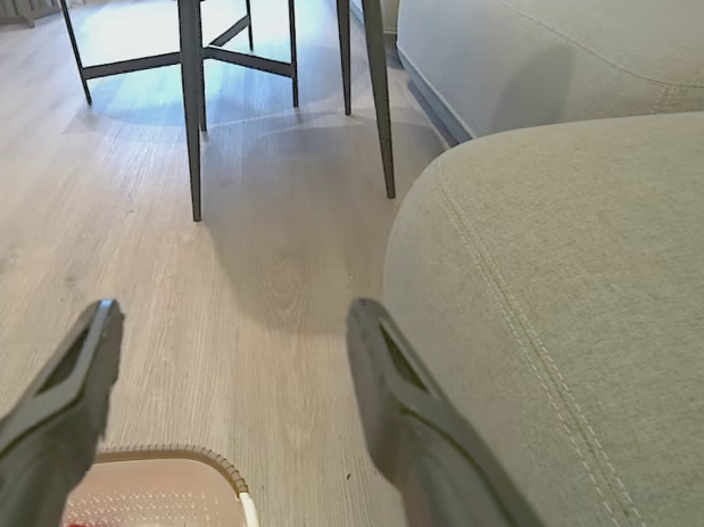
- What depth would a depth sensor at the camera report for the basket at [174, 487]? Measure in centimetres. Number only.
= 47.4
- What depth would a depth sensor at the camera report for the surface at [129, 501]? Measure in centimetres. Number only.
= 48.0
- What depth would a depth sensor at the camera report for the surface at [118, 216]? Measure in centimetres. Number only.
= 109.6
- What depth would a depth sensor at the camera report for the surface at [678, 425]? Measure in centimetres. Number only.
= 27.6
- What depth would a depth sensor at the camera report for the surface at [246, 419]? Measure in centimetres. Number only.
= 68.7
